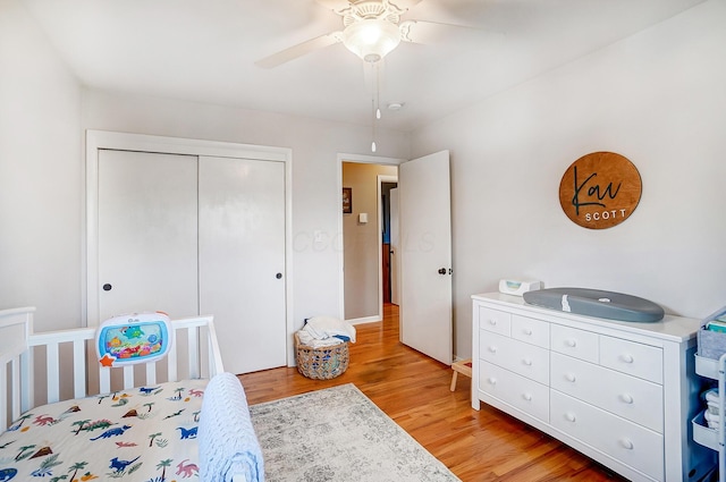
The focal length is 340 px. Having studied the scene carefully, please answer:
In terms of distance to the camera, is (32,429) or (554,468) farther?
(554,468)

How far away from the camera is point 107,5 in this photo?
5.27 feet

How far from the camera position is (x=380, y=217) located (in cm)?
480

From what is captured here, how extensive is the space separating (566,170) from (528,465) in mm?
1767

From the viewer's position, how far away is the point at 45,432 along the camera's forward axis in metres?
1.25

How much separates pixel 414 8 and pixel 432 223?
189 centimetres

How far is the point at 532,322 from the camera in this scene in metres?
2.01

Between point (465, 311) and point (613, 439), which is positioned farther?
point (465, 311)

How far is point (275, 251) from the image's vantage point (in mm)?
3137

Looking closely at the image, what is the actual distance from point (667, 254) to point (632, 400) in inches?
30.6

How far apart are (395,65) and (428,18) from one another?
0.48 meters

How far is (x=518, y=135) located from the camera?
2.53 meters

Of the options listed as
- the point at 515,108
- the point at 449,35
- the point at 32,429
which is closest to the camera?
the point at 32,429

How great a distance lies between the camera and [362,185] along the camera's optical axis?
4.69m

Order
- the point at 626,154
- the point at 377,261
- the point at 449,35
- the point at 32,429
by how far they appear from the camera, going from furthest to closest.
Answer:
the point at 377,261
the point at 626,154
the point at 449,35
the point at 32,429

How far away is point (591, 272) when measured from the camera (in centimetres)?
208

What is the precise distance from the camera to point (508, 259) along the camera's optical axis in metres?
2.62

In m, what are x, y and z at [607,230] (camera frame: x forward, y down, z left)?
(2.01, -0.06, -1.46)

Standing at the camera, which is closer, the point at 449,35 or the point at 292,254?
the point at 449,35

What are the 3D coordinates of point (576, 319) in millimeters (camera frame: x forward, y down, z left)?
(1781, 414, -1131)

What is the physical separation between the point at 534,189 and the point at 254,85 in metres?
2.19

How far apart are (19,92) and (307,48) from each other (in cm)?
137

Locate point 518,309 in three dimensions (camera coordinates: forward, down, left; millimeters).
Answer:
(2084, 421, -966)
